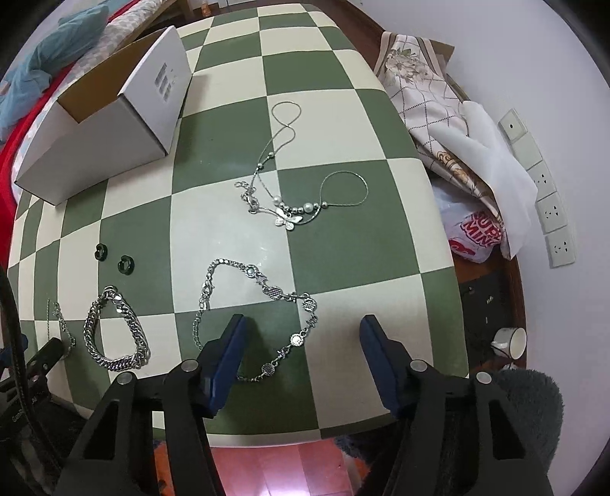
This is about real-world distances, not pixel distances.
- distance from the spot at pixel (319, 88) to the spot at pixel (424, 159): 43 centimetres
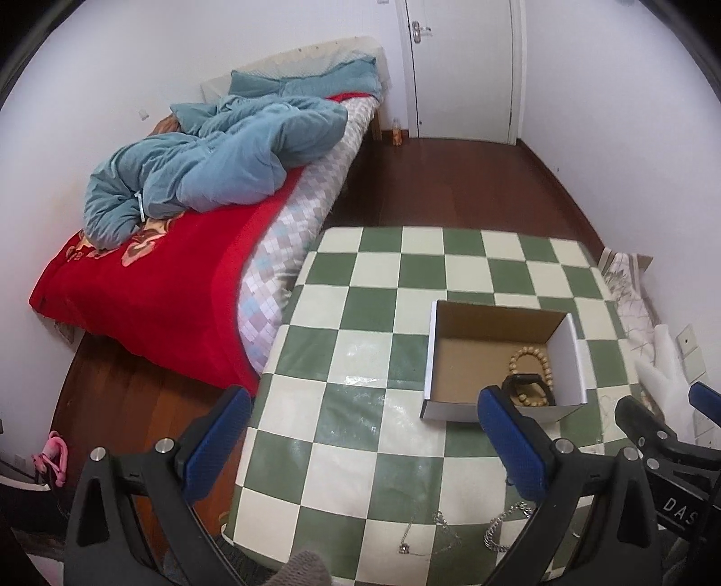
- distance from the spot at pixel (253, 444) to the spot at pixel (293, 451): 6 centimetres
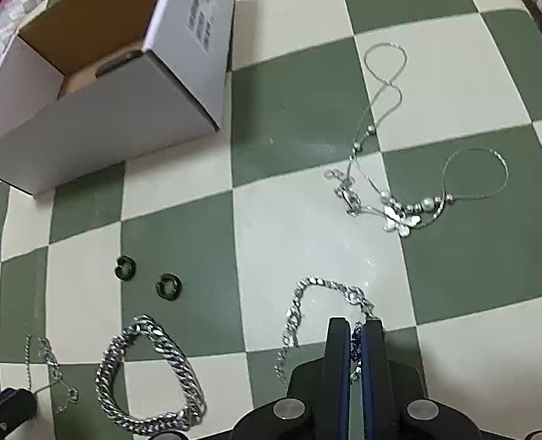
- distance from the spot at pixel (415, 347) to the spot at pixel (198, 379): 10 centimetres
